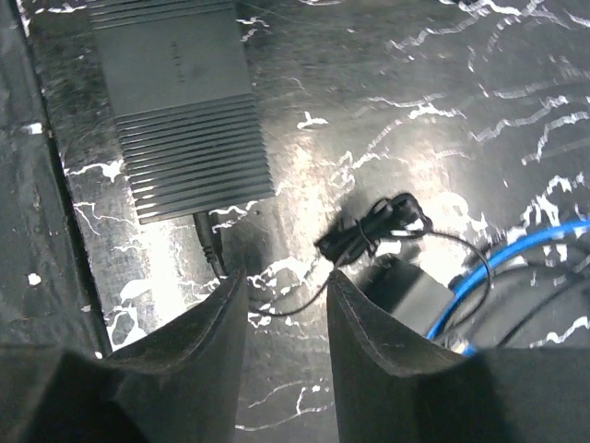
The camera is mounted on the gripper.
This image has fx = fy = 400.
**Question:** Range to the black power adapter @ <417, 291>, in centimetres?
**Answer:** 20.3

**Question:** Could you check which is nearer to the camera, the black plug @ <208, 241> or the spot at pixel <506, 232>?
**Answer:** black plug @ <208, 241>

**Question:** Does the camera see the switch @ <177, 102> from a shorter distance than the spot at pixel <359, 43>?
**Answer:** Yes.

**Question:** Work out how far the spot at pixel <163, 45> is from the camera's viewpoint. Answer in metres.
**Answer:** 0.181

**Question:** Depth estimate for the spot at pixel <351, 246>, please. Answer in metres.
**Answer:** 0.215

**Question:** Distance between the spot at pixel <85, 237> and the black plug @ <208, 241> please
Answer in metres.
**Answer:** 0.066

